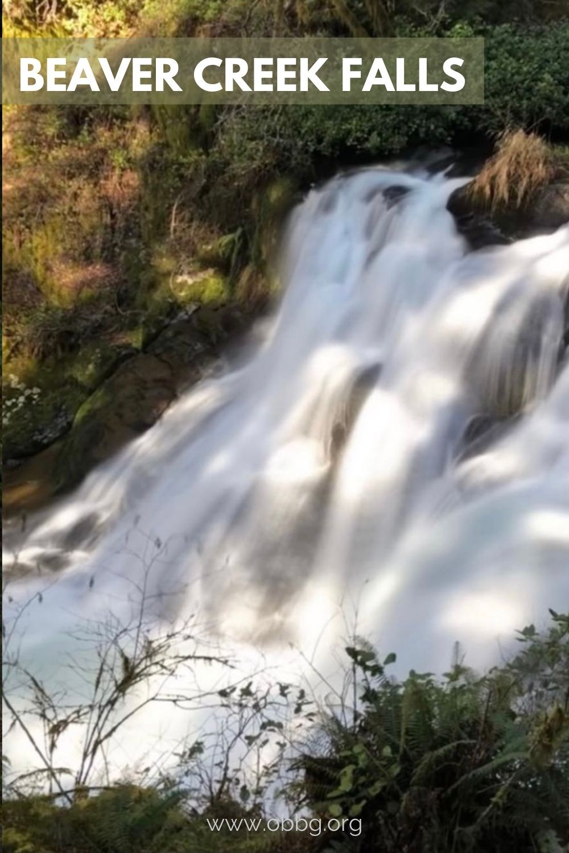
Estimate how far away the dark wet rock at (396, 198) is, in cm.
761.3
